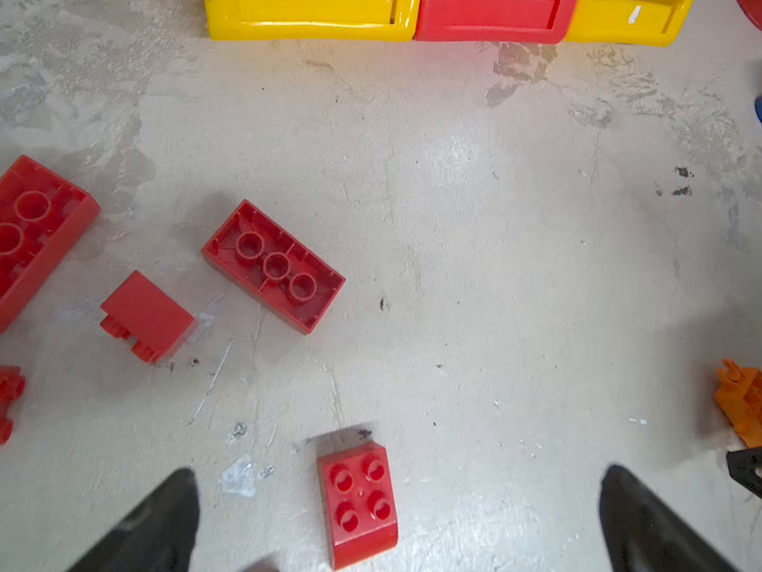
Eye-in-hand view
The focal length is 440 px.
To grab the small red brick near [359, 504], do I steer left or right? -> left
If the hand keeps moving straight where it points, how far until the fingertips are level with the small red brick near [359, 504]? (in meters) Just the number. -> 0.070
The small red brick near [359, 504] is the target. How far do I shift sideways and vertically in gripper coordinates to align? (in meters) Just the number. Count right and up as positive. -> (-0.017, -0.111)
